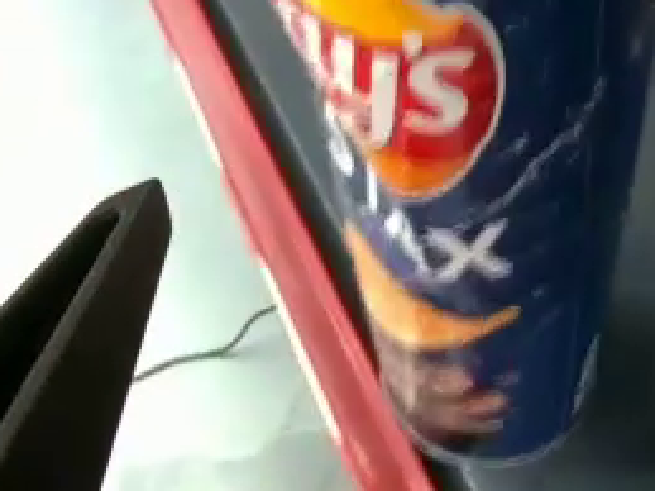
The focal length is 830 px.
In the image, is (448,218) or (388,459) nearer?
(448,218)

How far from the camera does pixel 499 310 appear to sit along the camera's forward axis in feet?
0.526

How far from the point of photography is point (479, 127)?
11.4 centimetres

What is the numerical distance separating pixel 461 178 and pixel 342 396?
18.5cm

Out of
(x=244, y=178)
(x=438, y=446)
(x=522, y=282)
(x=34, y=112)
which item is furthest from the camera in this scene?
(x=34, y=112)

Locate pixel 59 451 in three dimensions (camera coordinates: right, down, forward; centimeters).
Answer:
(-2.9, 2.2, 9.4)

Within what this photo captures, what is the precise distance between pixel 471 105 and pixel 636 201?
19.5 centimetres

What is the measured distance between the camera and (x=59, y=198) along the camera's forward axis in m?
1.656

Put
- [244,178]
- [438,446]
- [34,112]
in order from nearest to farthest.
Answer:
[438,446] → [244,178] → [34,112]

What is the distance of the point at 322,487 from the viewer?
1234 mm

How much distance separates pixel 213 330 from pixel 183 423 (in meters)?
0.161

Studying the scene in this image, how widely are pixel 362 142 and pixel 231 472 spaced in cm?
123.0

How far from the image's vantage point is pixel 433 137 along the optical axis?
0.117 meters

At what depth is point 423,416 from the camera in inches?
9.11

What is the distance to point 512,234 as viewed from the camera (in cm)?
13.8

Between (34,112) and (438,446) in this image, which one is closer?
(438,446)

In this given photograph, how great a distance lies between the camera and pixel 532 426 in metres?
0.222

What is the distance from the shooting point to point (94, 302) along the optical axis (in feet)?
0.337

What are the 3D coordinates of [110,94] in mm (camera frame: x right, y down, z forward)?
(-442, -311, 1761)

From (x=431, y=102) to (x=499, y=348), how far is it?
0.080m

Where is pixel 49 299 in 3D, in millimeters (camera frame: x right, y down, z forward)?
(-33, 7, 103)

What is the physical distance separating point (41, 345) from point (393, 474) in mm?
190

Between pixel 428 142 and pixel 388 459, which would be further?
pixel 388 459
